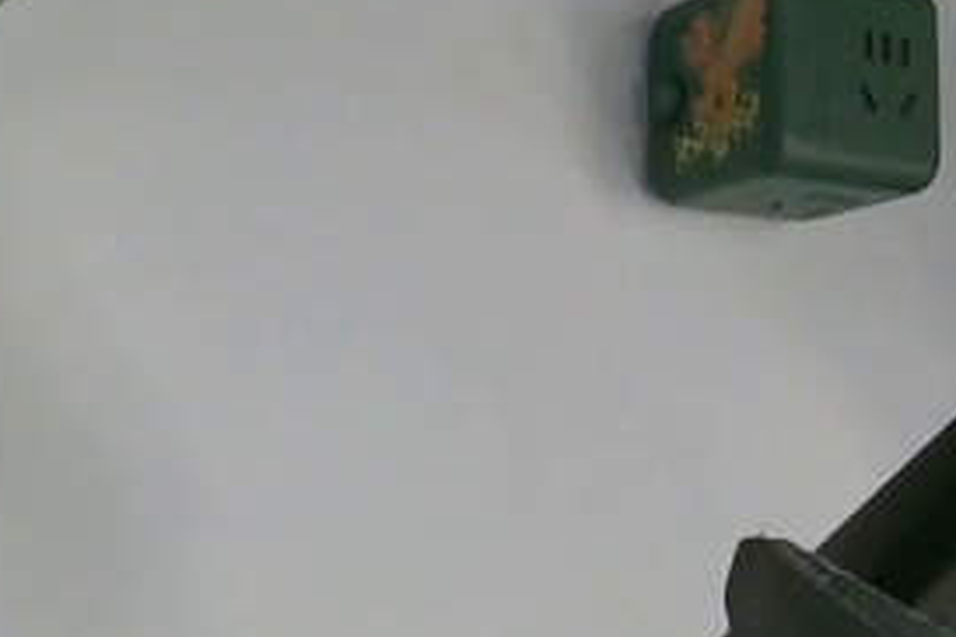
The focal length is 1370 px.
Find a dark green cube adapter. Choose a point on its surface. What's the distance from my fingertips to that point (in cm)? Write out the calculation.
Where the fingertips would meet: at (334, 575), depth ≈ 14.9 cm
Dark green cube adapter: at (793, 89), depth ≈ 34.5 cm
Forward = object depth - fingertip depth = 34.5 - 14.9 = 19.6 cm
Right of the fingertips ≈ 11.3 cm
Down from the fingertips ≈ -10.0 cm
Total distance = √(forward² + right² + down²) = √(19.6² + 11.3² + (-10.0)²) = 24.7 cm
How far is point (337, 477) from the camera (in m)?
0.352
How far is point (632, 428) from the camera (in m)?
0.388
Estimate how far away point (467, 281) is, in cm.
37.0
